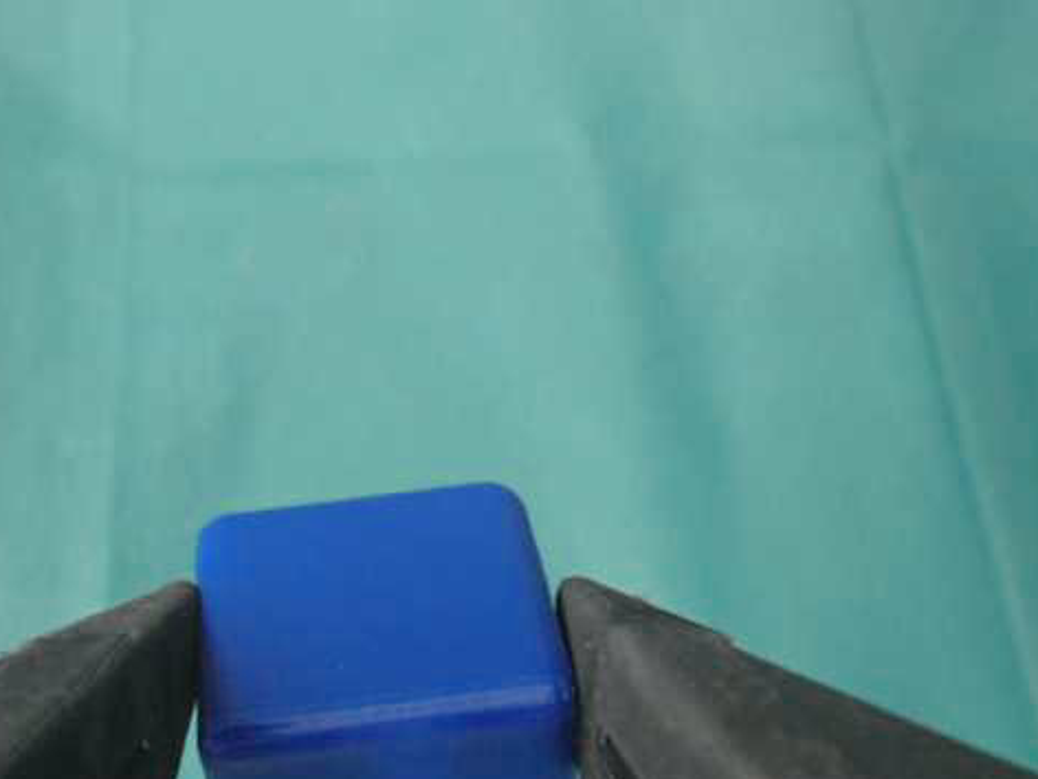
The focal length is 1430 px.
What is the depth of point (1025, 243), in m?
0.422
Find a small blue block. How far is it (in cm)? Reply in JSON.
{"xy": [388, 705], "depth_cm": 13.9}
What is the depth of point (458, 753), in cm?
14.2
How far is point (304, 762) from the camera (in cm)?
14.1
